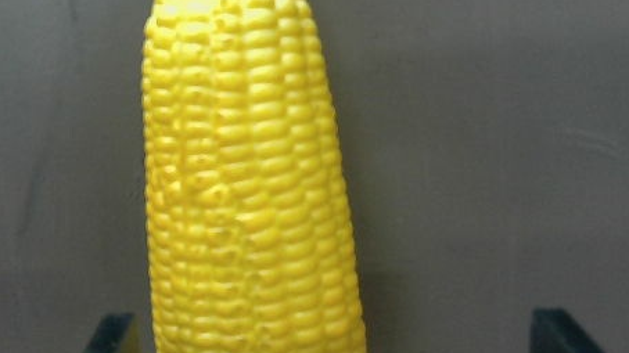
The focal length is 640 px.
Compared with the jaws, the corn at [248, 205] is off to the left.
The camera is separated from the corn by 13.2 cm.
